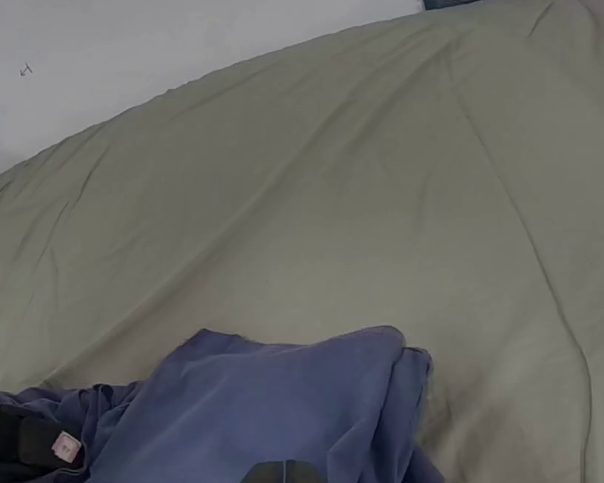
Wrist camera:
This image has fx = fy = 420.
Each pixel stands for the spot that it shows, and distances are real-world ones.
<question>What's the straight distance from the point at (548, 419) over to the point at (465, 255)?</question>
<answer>144 millimetres.</answer>
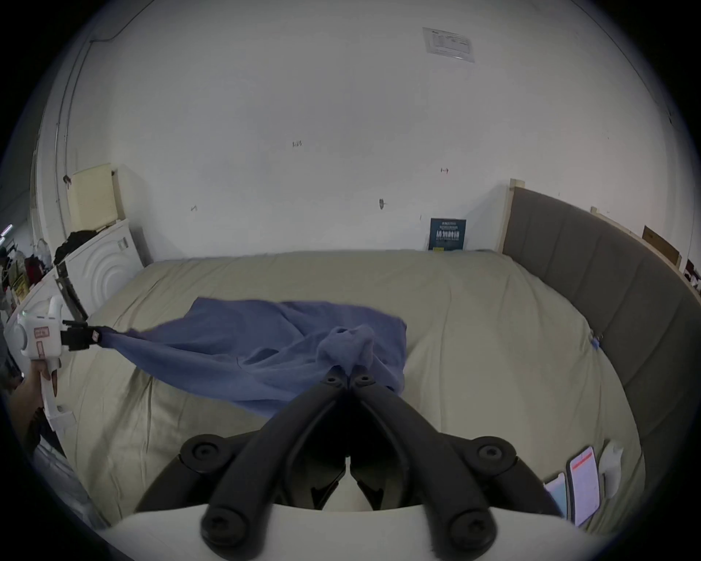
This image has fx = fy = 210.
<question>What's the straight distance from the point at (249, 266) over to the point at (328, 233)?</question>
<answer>376 millimetres.</answer>
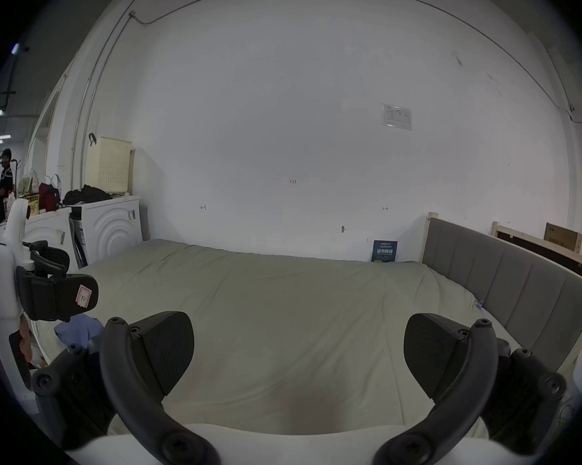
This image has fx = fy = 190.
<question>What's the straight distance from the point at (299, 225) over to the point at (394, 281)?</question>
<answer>667 millimetres.</answer>
